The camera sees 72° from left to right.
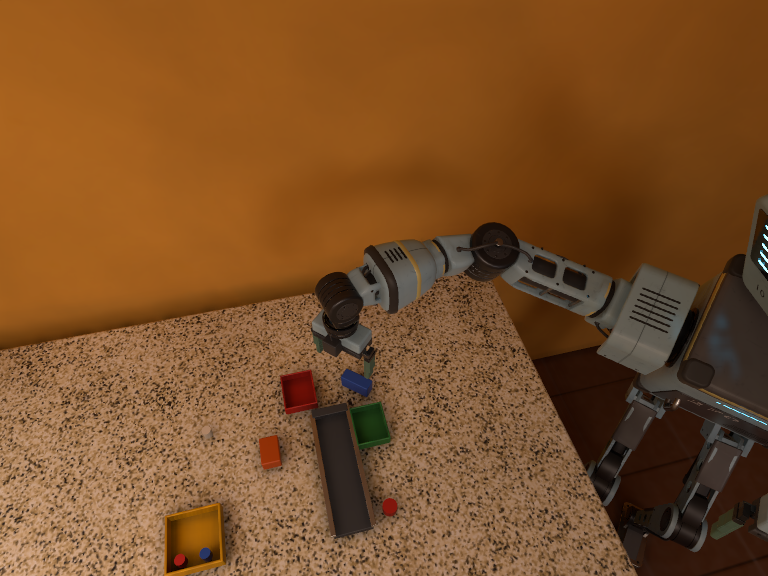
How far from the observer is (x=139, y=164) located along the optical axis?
1.11m

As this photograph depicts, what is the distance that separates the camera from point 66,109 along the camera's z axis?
987 millimetres

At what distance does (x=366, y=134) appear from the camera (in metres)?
1.19

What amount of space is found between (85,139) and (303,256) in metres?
0.58

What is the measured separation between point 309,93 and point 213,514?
2.860ft

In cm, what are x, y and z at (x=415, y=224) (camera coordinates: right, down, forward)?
(8.6, -17.4, 145.0)

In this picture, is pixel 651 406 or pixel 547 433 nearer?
pixel 547 433

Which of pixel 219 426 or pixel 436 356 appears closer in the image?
pixel 219 426

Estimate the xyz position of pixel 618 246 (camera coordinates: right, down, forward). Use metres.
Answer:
(0.784, -0.139, 1.770)

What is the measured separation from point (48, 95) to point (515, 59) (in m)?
0.92

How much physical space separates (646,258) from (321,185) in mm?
1241

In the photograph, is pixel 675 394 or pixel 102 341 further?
pixel 102 341

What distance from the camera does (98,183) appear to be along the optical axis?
3.672ft

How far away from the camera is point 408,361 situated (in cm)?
129.5

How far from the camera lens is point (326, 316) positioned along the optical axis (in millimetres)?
1003

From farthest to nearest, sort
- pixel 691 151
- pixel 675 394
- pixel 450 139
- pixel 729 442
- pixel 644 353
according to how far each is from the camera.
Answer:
pixel 691 151
pixel 729 442
pixel 450 139
pixel 675 394
pixel 644 353

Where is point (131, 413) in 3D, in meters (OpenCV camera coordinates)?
(-0.573, 0.285, 1.202)

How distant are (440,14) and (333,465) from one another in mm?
932

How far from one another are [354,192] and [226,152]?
1.054ft

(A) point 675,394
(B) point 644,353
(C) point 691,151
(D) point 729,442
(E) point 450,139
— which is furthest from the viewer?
(C) point 691,151

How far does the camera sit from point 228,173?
1.18 metres

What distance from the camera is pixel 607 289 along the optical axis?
1011 millimetres

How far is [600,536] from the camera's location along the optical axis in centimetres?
104.6
